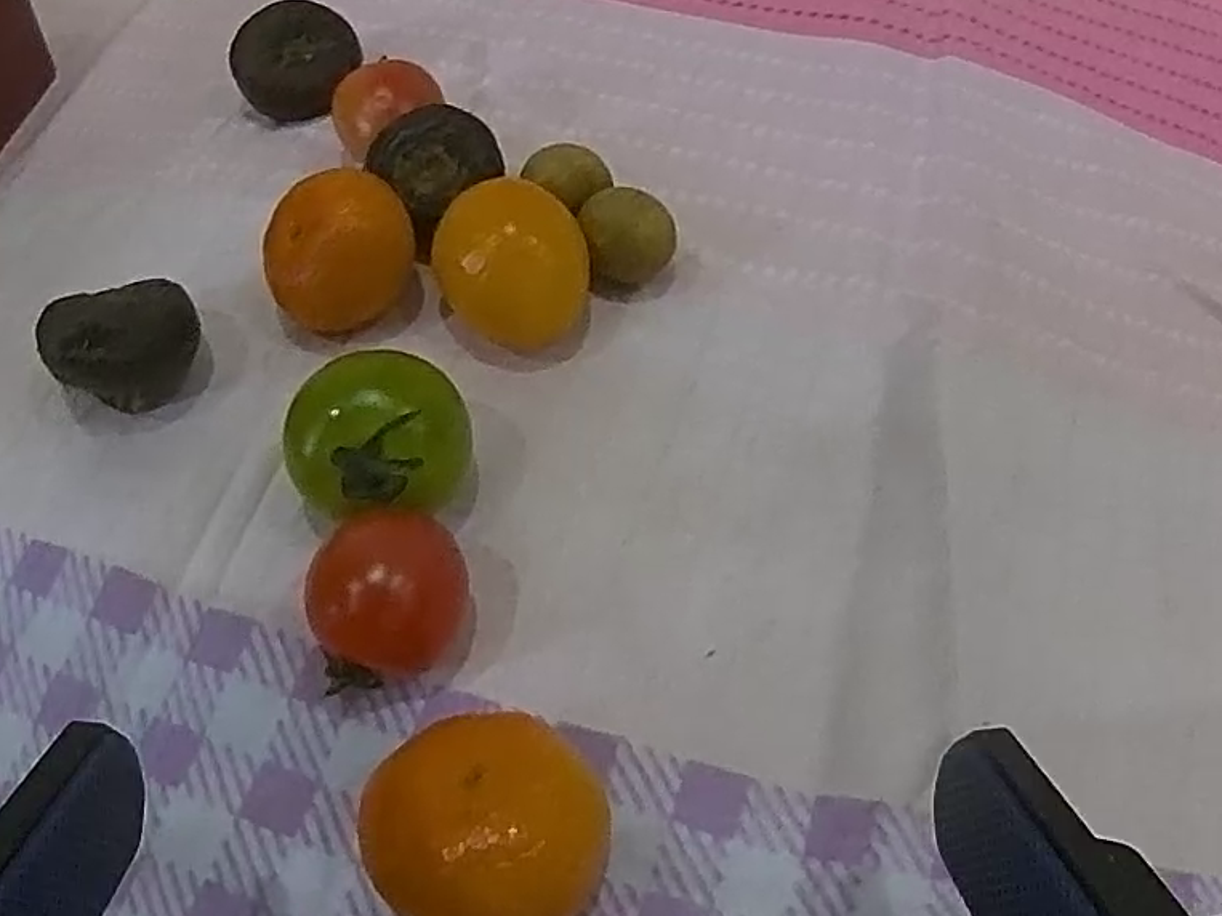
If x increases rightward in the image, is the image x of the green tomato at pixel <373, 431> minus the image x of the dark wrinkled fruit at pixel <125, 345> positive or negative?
positive
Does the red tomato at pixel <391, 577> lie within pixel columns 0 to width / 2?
yes
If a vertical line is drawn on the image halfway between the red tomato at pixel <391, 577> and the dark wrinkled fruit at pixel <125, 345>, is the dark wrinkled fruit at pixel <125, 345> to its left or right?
left
